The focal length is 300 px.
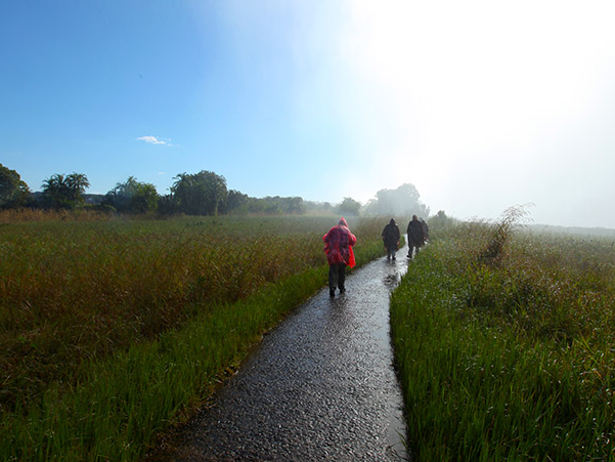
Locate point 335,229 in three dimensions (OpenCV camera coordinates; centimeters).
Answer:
(77, 1, 791)

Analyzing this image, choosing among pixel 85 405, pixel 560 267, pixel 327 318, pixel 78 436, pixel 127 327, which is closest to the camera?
pixel 78 436

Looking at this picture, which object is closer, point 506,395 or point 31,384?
point 506,395

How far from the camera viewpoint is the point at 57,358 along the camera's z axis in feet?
13.2

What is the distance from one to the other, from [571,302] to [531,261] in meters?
4.73

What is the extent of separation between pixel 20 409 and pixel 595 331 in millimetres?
6951

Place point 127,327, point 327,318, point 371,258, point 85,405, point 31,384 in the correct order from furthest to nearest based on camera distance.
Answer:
point 371,258 > point 327,318 > point 127,327 > point 31,384 > point 85,405

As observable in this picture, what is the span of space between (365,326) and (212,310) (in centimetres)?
286

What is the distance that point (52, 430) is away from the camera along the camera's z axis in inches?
95.1

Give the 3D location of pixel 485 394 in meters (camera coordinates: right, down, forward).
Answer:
(1.79, 1.64, 2.88)

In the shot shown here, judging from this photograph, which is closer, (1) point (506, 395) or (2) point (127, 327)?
(1) point (506, 395)

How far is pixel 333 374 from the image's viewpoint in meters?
3.81

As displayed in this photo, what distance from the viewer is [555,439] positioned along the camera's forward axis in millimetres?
2247

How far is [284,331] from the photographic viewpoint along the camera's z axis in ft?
17.3

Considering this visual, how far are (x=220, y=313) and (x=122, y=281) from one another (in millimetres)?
2355

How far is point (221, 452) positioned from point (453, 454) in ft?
6.13

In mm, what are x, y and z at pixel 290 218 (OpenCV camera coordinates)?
(-2000, -1417, 39521)

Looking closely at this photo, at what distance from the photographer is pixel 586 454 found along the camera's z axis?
2.06 meters

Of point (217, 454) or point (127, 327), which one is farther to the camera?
point (127, 327)

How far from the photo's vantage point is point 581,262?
11.3m

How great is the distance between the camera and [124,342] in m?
4.48

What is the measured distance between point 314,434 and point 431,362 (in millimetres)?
1670

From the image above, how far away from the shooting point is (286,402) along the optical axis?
3.20 meters
